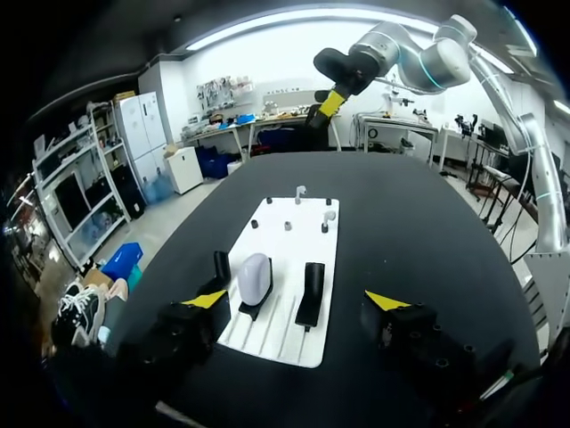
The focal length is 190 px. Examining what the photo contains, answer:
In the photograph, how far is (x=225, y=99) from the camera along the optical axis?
8.668 feet

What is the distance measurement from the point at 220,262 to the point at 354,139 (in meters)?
3.043

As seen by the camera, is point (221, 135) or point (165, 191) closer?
point (165, 191)

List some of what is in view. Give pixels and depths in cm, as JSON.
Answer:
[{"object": "case", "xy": [256, 277], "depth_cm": 17.6}, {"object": "empty stand", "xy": [309, 293], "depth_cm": 18.5}]

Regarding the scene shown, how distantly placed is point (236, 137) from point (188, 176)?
0.935 metres

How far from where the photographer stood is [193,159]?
235.4cm

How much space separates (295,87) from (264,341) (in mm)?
3228

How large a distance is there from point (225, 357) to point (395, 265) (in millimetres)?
246

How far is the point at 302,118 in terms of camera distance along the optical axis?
87.22 inches

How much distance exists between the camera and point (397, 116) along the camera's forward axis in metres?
2.029

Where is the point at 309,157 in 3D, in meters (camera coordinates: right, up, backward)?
(0.040, 0.234, -0.626)

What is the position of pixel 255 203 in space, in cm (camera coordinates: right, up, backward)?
(-9.4, 4.6, -40.5)

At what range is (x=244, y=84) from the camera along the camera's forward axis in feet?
8.035

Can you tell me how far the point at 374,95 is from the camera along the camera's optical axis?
2.203 m

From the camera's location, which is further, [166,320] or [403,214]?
[403,214]

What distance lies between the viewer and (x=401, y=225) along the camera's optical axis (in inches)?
11.89

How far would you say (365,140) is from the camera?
2052mm
